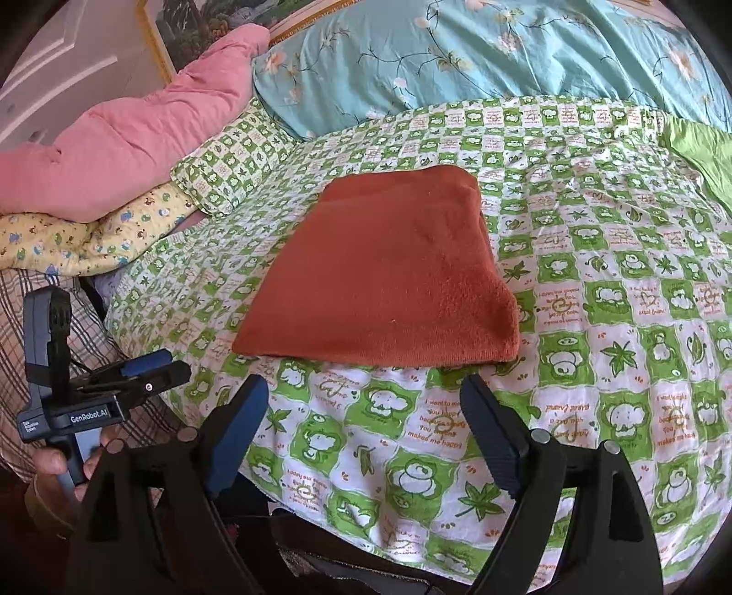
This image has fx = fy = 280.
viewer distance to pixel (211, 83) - 523 mm
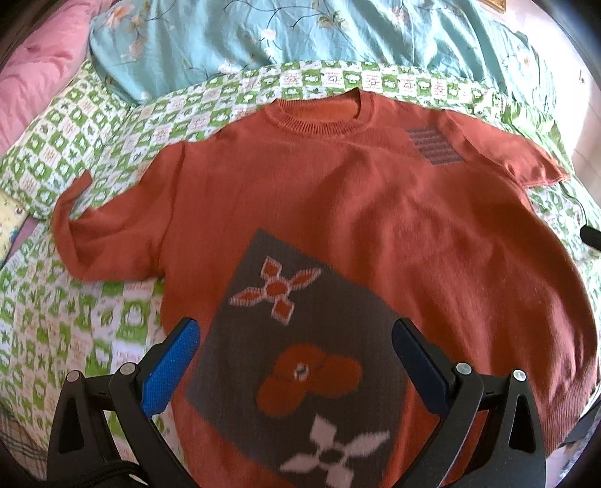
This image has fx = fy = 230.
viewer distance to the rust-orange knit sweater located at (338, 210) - 223 mm
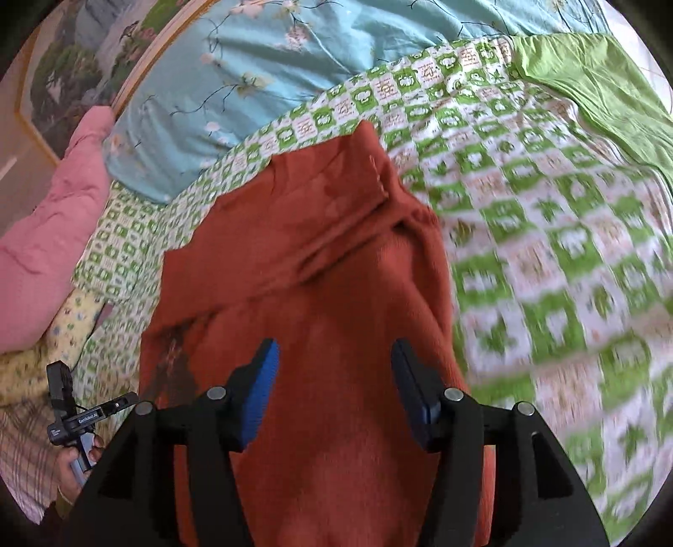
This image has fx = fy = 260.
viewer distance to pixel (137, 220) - 595 mm
